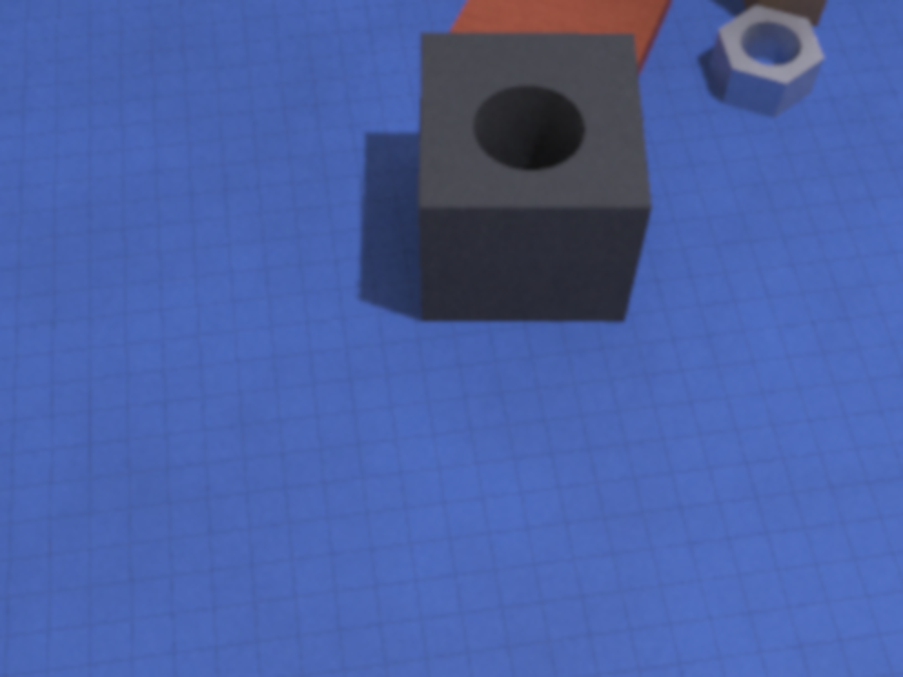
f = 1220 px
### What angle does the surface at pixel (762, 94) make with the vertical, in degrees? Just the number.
0

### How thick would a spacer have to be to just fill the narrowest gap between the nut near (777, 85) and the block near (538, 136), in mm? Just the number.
48

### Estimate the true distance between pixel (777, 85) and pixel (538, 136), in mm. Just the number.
96

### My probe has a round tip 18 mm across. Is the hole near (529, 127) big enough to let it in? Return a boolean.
True

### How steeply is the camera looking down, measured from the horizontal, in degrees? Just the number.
58

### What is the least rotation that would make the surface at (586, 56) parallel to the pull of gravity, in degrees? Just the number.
90

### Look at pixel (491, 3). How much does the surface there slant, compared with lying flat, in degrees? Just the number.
0

